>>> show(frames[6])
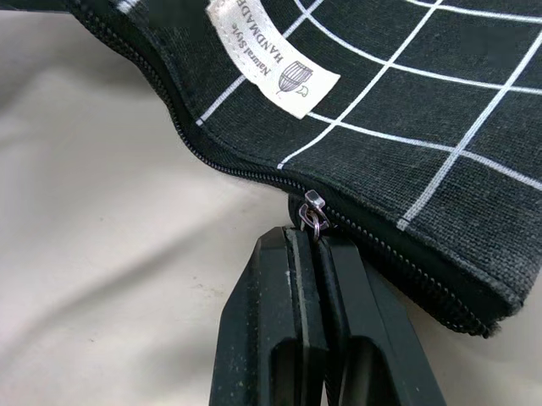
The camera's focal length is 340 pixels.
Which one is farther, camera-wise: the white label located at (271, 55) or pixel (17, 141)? Pixel (17, 141).
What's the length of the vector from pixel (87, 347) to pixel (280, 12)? 131 mm.
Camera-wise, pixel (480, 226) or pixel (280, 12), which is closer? Pixel (480, 226).
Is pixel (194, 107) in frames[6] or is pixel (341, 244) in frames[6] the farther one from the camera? Pixel (194, 107) in frames[6].
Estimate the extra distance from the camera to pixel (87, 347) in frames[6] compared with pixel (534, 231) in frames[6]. 29 mm.
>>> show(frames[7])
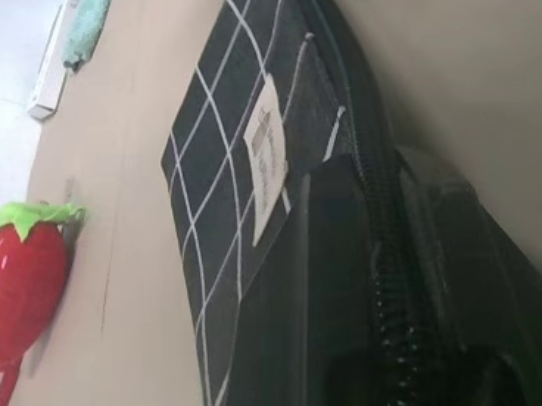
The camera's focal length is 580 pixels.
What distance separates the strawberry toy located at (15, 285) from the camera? 400 mm.
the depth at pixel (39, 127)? 793 mm.
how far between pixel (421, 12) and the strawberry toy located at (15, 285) 347 mm.
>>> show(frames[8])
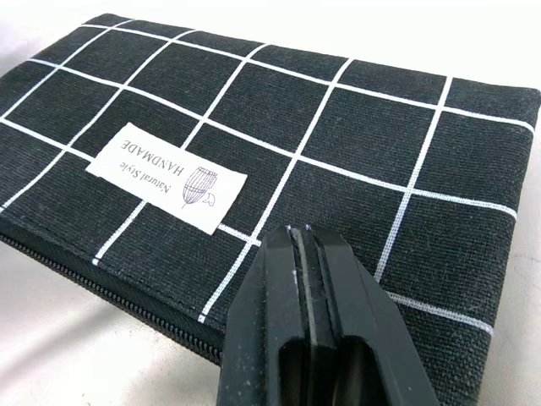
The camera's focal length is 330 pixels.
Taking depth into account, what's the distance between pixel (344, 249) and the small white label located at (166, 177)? 74 mm.
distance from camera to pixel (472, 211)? 99 mm.
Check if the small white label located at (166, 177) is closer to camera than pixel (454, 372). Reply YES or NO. NO.
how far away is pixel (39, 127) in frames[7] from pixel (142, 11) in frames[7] 410 mm.
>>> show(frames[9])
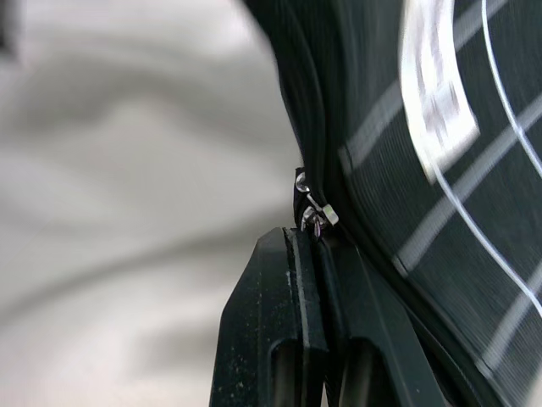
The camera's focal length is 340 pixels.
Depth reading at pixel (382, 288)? 65 mm.
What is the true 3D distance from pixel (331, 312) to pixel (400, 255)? 37 mm.
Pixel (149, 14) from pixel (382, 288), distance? 195 mm.
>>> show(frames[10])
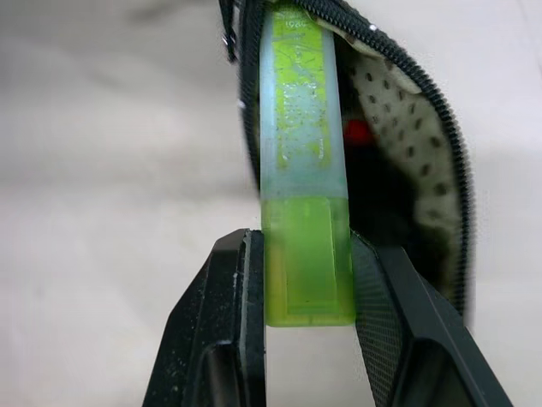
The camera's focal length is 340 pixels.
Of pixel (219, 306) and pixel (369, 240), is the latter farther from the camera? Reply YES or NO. YES.
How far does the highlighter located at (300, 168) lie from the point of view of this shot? 93 mm.
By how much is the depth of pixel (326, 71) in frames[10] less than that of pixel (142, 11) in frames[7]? 342 mm.
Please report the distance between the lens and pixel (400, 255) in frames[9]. 88 mm.
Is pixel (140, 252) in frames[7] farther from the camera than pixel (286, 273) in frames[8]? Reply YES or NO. YES.
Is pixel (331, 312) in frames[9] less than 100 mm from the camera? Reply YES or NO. YES.
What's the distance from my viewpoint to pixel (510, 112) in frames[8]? 116 mm.
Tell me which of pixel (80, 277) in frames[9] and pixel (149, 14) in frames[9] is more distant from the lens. Pixel (149, 14) in frames[9].
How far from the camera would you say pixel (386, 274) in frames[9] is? 83 mm.
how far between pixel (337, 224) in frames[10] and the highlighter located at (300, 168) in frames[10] 18 mm.
